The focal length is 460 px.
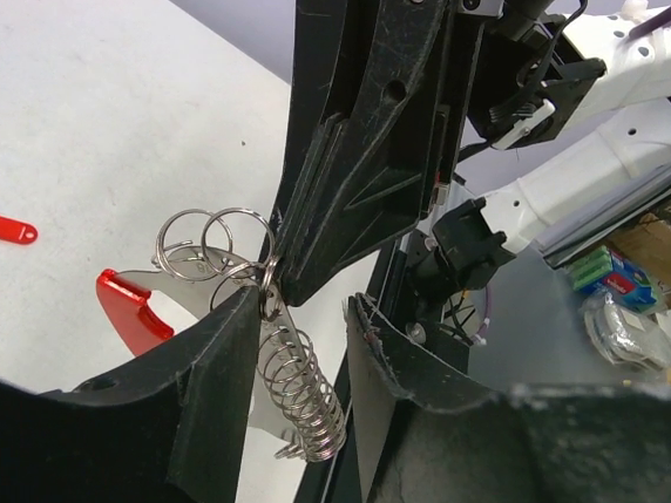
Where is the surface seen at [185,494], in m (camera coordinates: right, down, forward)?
(-0.024, 0.039, 0.074)

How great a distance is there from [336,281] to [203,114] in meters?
0.284

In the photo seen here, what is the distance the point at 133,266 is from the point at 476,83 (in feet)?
1.124

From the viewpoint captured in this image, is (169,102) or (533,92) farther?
(169,102)

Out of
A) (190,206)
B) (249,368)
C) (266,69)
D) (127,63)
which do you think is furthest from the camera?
(266,69)

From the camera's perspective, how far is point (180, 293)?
0.542ft

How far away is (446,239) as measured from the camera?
53.8 cm

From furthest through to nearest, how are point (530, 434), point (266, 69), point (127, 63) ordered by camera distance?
1. point (266, 69)
2. point (127, 63)
3. point (530, 434)

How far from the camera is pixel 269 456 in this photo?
405mm

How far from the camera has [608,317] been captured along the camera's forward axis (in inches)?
29.62

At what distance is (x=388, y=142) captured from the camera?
0.179 metres

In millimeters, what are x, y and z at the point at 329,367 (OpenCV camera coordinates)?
(-7, 123, 489)

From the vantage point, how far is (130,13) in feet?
2.101

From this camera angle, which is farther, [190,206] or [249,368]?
[190,206]

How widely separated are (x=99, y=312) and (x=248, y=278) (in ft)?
0.991

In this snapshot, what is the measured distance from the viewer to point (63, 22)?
564mm

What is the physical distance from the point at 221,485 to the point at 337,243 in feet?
0.301

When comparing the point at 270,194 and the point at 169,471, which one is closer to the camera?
the point at 169,471

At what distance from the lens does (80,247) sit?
1.369ft

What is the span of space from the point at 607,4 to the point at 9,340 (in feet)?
2.541

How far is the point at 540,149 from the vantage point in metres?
0.770

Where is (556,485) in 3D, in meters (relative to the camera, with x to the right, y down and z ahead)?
(0.014, 0.015, 0.030)
